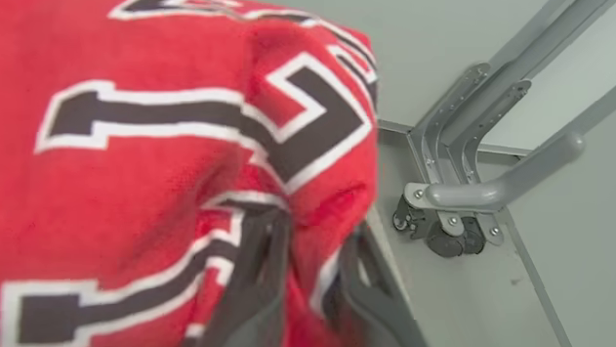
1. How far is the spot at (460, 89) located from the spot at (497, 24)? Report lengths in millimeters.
Approximately 112 mm
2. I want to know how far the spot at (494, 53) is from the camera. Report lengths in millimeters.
Approximately 757 mm
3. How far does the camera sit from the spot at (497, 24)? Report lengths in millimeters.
Approximately 718 mm
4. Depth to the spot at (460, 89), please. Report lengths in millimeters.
Approximately 783 mm
